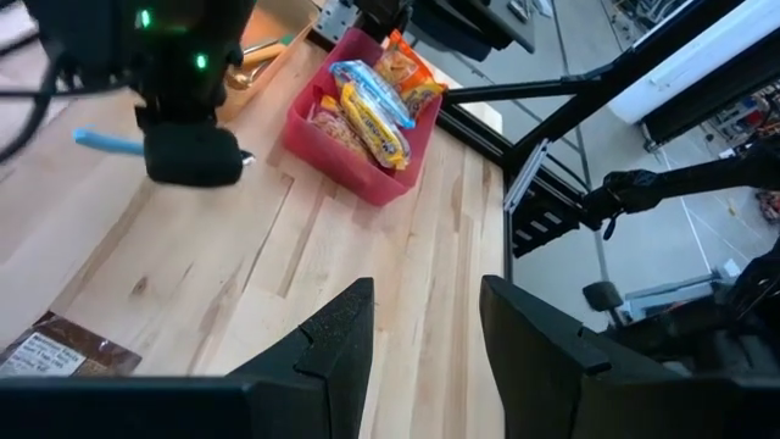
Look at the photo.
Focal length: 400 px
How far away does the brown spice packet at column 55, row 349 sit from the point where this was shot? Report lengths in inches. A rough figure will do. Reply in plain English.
Its depth is about 12 inches.

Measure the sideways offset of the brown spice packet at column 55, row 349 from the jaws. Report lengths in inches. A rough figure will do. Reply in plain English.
That's 11 inches to the left.

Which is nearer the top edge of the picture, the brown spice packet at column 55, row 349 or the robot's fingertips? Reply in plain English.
The robot's fingertips are closer to the top edge than the brown spice packet at column 55, row 349.

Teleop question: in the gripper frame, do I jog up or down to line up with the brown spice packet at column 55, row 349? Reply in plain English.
The gripper should go down.

